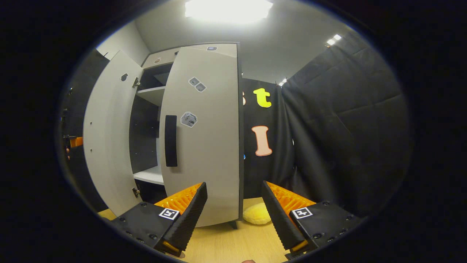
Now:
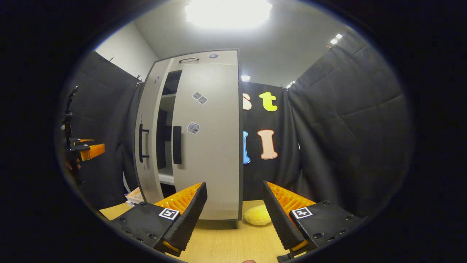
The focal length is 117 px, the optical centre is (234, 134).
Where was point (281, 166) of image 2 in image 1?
[275, 163]
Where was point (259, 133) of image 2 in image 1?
[253, 129]
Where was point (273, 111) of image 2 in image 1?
[267, 107]
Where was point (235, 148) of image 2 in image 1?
[235, 143]
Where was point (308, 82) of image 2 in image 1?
[303, 79]
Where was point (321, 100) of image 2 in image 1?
[317, 97]
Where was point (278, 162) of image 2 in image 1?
[273, 159]
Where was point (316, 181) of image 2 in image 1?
[311, 177]
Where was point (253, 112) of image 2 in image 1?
[246, 108]
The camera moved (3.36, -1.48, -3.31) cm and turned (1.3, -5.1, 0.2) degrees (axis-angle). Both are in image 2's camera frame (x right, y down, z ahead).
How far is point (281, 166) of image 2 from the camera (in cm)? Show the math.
In image 1: (275, 163)
Lens distortion: too large to triangulate
Depth ≈ 99.0 cm
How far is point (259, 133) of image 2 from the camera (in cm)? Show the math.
In image 1: (253, 129)
Lens distortion: small
With the camera's turn undone = (253, 129) rotated by (-1.3, 5.1, -0.2) degrees = (264, 132)
Shift in x = 264 − 259 = 5 px, too small to triangulate
Depth ≈ 102.2 cm
